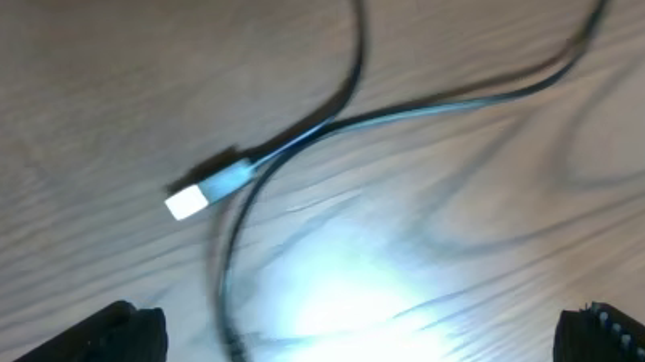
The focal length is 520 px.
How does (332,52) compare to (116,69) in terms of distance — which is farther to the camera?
(332,52)

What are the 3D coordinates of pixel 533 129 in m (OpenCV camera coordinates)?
(0.123, -0.030, 0.295)

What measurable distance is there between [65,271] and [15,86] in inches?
3.36

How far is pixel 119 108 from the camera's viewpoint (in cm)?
24.5

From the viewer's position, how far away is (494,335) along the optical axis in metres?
0.310

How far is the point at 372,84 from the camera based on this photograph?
0.270 metres

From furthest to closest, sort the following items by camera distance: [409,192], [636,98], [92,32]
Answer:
[636,98], [409,192], [92,32]

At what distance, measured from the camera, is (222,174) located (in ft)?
0.825

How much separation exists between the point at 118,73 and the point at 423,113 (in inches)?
5.99

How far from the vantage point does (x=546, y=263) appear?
31.1 centimetres

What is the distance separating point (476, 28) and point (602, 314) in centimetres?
22.1

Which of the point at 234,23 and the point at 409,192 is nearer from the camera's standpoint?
the point at 234,23

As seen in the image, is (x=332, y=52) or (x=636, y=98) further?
(x=636, y=98)

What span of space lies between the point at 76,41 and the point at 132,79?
0.028 m

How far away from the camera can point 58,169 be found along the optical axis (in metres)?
0.243

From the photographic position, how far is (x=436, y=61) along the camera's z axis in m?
0.276

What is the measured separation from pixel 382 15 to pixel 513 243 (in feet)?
0.502

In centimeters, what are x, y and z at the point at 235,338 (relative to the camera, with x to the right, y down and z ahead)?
(-4.3, 7.9, 27.4)

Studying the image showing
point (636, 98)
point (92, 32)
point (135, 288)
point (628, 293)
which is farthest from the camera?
point (628, 293)

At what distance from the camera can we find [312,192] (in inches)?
10.69

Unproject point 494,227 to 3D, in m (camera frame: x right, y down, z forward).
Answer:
(0.101, 0.027, 0.299)

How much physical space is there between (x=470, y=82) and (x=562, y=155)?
0.248 ft

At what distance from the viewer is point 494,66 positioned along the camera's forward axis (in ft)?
0.932
